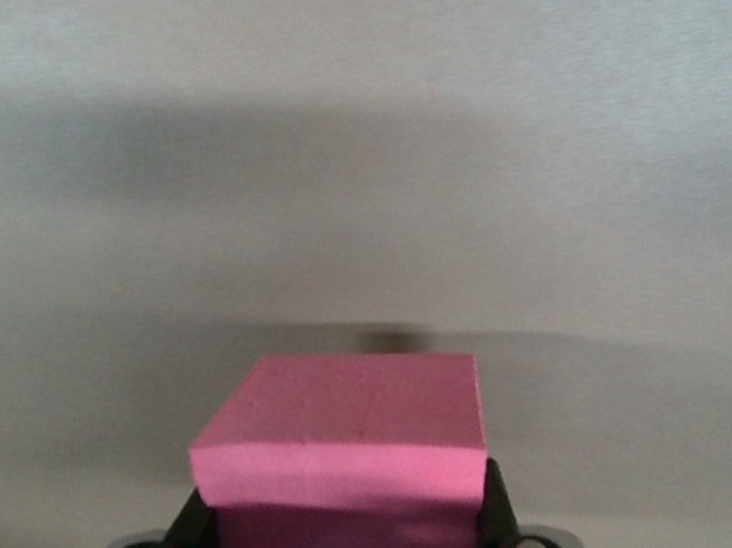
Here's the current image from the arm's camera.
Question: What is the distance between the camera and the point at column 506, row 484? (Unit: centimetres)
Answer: Approx. 22.9 centimetres.

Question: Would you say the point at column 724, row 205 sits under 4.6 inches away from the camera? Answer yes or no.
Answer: No.

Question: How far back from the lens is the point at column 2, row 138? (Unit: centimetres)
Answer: Approx. 21.7 centimetres.

